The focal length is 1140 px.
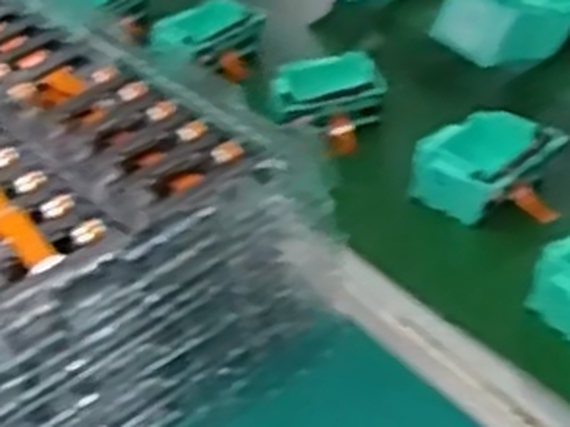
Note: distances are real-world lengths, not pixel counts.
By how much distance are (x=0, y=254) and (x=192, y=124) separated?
0.12m

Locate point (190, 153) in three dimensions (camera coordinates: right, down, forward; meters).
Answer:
(-0.049, -0.031, 0.597)

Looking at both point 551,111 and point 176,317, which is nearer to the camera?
point 176,317

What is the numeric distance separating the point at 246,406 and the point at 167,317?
0.261 feet

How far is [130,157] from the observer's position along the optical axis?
608mm

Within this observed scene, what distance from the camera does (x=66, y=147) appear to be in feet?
2.06

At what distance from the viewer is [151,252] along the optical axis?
0.56 m

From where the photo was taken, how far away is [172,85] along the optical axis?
25.97 inches

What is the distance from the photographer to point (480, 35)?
0.87 meters

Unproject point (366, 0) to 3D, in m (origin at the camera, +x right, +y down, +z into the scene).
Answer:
(0.074, -0.193, 1.038)

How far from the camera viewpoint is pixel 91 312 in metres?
0.55

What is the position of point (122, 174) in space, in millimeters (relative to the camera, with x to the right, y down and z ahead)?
(-84, -20, 594)

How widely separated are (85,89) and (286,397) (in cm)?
21.6

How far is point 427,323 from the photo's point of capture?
2.223 ft

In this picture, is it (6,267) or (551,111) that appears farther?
(551,111)

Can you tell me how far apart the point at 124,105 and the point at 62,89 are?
0.188 ft

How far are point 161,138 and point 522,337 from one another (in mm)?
240

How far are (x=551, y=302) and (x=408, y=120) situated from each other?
0.28 m

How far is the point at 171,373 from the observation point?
59.2 cm

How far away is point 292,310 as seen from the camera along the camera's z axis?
0.63 meters
